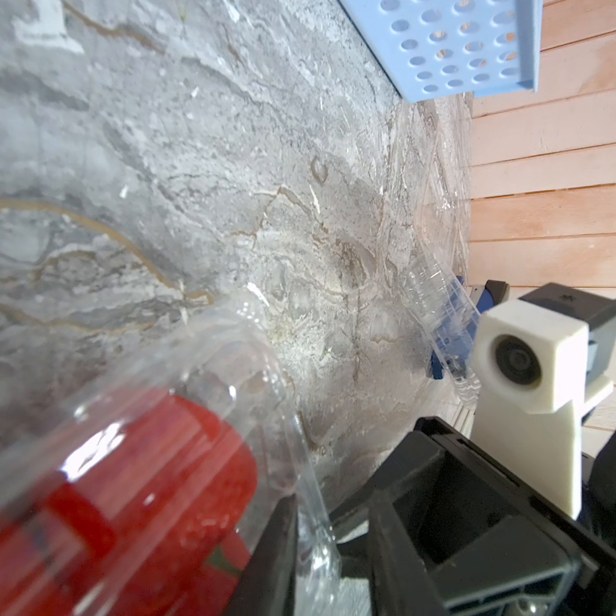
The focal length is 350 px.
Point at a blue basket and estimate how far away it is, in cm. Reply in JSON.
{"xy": [454, 41], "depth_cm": 17.8}
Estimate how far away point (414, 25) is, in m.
0.17
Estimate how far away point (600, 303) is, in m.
0.13
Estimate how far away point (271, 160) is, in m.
0.13
